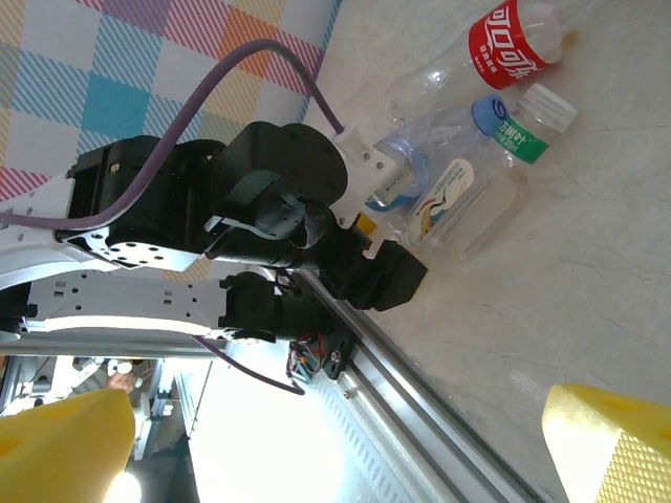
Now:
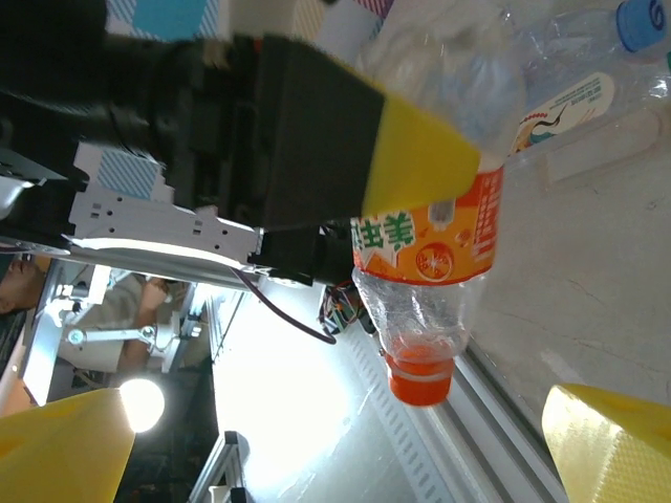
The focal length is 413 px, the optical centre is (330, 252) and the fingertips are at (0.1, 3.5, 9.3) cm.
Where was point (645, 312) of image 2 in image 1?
[540, 322]
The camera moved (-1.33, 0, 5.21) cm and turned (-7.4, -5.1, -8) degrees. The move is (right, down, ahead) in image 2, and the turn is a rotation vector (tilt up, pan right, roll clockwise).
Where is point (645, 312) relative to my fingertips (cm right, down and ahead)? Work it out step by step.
Same point in image 1: (540, 322)
Lens distortion: small
With the camera's turn undone = (540, 322) rotated by (7.4, 5.1, 8) degrees = (575, 302)
Shift in x = 575 - 645 = -70 px
Pixels from centre = 575 - 330 = 245 px
Depth = (focal length * move right - pixels from centre * move ahead) / shift = (413 * (-1.33) - 245 * 5.21) / (-70) = (-549.29 - 1276.45) / (-70) = -1825.74 / (-70) = 26.1 cm
Right of the camera ≈ 20.1 cm
Down from the camera ≈ 3.8 cm
From the fingertips = (right, down, depth) - fingertips = (20.1, 3.8, 26.1) - (0.1, 3.5, 9.3) = (20.0, 0.3, 16.8) cm
Between the fingers? no
